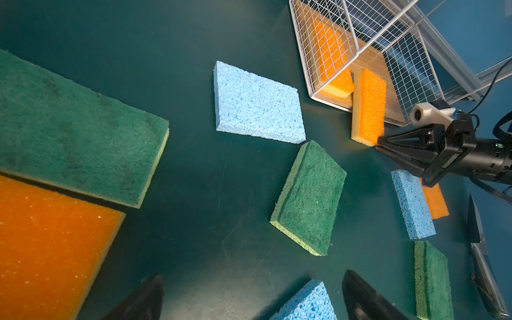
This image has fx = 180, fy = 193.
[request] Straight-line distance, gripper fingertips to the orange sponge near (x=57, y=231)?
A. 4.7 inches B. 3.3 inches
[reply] A
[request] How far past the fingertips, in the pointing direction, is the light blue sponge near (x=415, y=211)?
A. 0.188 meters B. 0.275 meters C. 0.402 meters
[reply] A
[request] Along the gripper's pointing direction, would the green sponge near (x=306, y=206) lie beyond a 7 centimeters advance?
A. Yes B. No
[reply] A
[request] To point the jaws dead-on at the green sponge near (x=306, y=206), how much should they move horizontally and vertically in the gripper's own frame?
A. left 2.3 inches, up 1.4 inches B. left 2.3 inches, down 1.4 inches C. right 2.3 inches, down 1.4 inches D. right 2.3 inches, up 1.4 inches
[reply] C
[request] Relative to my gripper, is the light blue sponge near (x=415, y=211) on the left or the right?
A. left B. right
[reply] B
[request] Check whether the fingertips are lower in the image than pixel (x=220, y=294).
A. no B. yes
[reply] A
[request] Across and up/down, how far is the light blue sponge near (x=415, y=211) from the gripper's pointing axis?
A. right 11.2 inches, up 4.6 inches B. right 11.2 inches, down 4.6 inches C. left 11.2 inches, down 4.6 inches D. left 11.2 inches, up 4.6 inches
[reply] B
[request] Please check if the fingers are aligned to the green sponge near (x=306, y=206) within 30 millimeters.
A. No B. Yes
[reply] A
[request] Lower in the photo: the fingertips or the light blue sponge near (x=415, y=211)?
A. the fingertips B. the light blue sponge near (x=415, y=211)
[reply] A
